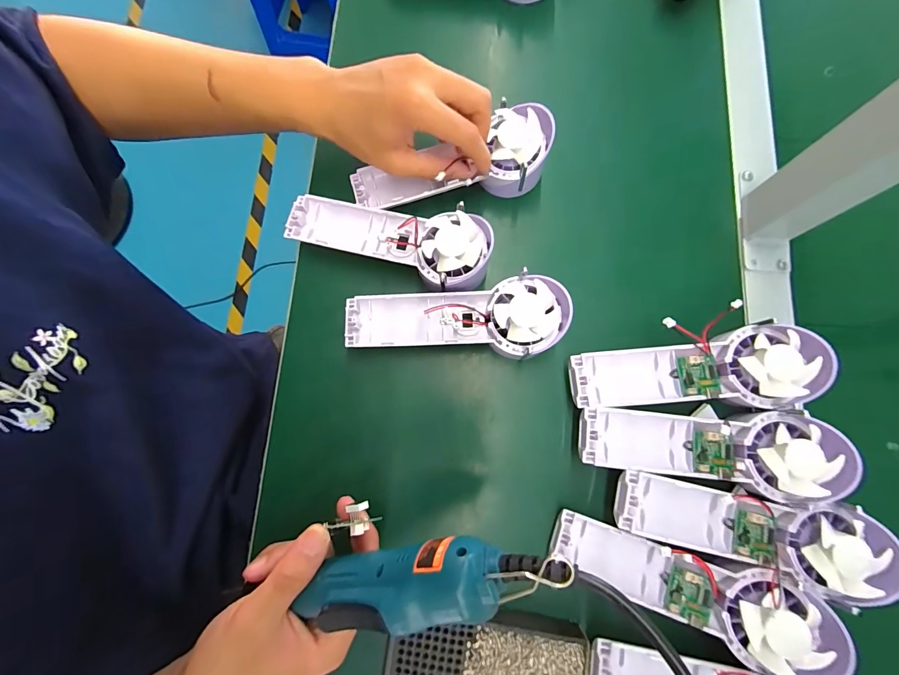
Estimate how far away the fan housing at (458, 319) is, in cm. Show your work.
Opposite edges: (344, 340), (573, 308)
Real size: about 18.9 cm
Size in the image = sqrt((573 - 344)^2 + (340 - 308)^2) = 231 px
Focal length: about 380 px
Depth = focal length * real size / size in the image = 380 * 18.9 / 231 = 31.1 cm
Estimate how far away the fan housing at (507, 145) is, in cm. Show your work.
Opposite edges: (357, 204), (550, 109)
Real size: about 19.2 cm
Size in the image = sqrt((550 - 357)^2 + (204 - 109)^2) = 215 px
Depth = focal length * real size / size in the image = 380 * 19.2 / 215 = 33.9 cm
